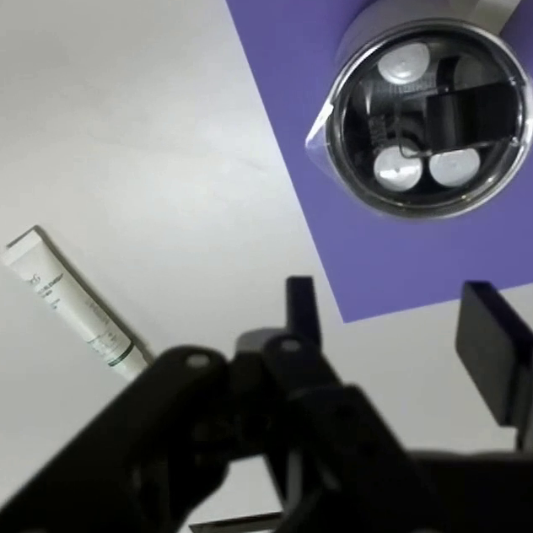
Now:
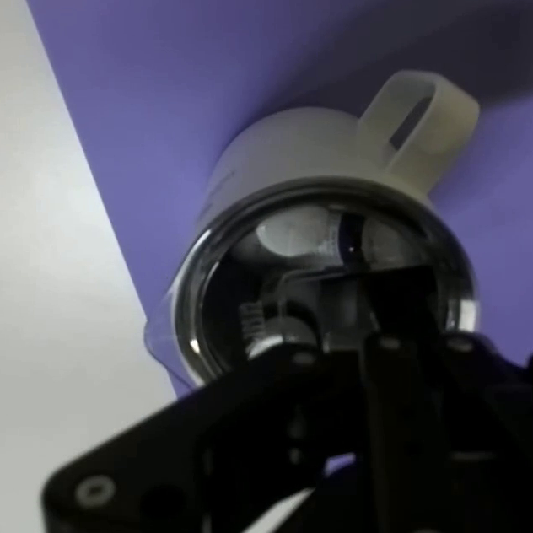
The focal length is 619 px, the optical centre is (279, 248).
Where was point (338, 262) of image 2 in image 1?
[436, 87]
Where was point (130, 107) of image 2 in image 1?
[273, 3]
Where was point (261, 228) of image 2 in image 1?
[380, 63]
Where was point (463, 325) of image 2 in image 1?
[527, 122]
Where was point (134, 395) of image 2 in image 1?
[279, 236]
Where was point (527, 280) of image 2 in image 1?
out of view
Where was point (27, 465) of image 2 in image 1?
[200, 296]
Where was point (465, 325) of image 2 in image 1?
[528, 123]
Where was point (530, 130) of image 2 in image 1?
out of view
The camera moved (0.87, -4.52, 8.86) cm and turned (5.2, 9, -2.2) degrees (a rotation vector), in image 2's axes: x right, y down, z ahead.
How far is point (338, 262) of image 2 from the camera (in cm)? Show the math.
In image 1: (436, 87)
Lens distortion: small
Without the rotation = (436, 87) rotated by (-5.2, -9, 2.2) degrees = (338, 153)
Disparity in y = 153 - 262 = -109 px
Pixels from centre = 153 - 248 = -95 px
Depth = (focal length × move down - pixels from centre × move ahead) / disparity = (619 × (-4.52) - (-95) × 8.86) / (-109) = (-2797.88 - (-841.7)) / (-109) = -1956.18 / (-109) = 17.9 cm
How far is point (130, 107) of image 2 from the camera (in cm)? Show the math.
In image 1: (273, 3)
Lens distortion: small
Without the rotation = (273, 3) rotated by (-5.2, -9, 2.2) degrees = (185, 61)
Disparity in x = 185 - 130 = 55 px
Pixels from centre = 185 - 279 = -94 px
Depth = (focal length × move right - pixels from centre × move ahead) / disparity = (619 × 0.87 - (-94) × 8.86) / 55 = (538.53 - (-832.84)) / 55 = 1371.37 / 55 = 24.9 cm
